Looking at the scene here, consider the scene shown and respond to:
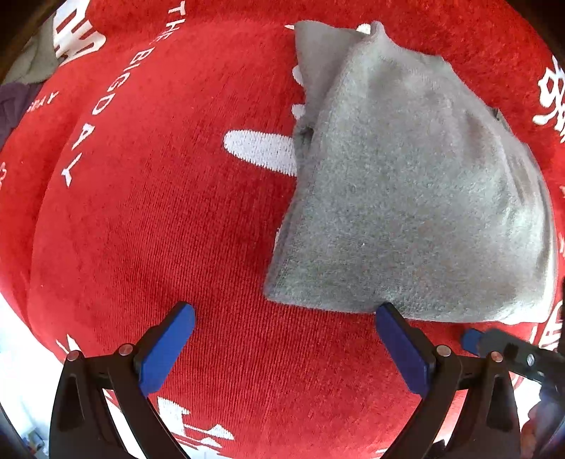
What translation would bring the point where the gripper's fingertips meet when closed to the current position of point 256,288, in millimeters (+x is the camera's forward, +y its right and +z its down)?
(-16, -12, -8)

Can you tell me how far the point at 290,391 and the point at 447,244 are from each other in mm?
130

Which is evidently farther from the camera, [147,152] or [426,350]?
[147,152]

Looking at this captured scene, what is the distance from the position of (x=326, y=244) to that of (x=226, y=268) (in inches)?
2.17

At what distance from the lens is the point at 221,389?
106mm

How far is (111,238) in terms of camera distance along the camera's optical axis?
0.113 meters

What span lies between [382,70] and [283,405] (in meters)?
0.248

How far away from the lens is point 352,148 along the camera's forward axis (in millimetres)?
103

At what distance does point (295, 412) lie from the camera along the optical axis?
0.107 m

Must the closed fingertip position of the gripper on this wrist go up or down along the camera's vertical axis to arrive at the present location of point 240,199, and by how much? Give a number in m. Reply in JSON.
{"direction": "up", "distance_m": 0.057}

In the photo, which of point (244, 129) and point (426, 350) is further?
point (244, 129)

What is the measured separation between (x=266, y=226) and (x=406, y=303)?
9.0cm

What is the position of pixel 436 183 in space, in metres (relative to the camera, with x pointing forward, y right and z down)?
(0.101, 0.095, -0.034)

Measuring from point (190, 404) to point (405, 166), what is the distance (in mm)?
201

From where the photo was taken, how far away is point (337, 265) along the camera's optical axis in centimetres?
10.1

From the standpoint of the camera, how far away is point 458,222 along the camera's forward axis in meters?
0.098

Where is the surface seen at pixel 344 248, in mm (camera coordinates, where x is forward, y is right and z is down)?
(101, 32, 5)

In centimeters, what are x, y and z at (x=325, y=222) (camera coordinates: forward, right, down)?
(10.1, 2.2, -0.8)

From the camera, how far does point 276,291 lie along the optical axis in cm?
10.3

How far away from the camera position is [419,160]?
10.2cm

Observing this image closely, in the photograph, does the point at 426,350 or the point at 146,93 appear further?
the point at 146,93

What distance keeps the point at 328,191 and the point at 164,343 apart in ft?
0.335

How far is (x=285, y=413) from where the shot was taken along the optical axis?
107 millimetres

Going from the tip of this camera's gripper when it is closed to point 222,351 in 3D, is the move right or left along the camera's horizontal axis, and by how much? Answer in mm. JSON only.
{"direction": "left", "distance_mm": 33}

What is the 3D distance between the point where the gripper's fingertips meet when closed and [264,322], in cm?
2.2
